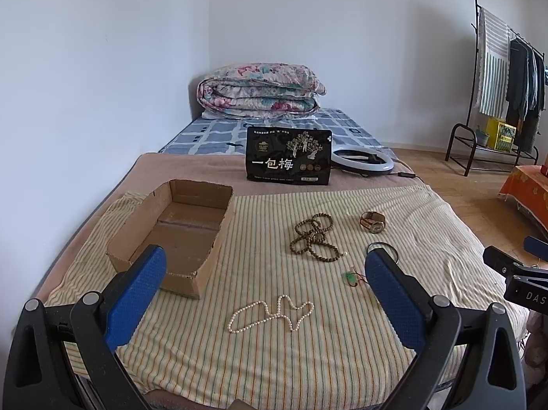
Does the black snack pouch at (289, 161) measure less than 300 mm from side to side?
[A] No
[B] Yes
[B]
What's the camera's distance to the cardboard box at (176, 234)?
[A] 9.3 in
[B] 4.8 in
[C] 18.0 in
[C]
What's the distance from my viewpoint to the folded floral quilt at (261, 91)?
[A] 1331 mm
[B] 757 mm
[A]
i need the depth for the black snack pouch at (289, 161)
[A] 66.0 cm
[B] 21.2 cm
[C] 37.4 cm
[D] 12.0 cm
[A]
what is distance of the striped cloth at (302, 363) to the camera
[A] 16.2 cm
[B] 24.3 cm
[B]
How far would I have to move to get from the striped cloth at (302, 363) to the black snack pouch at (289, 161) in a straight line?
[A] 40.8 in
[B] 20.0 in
[B]
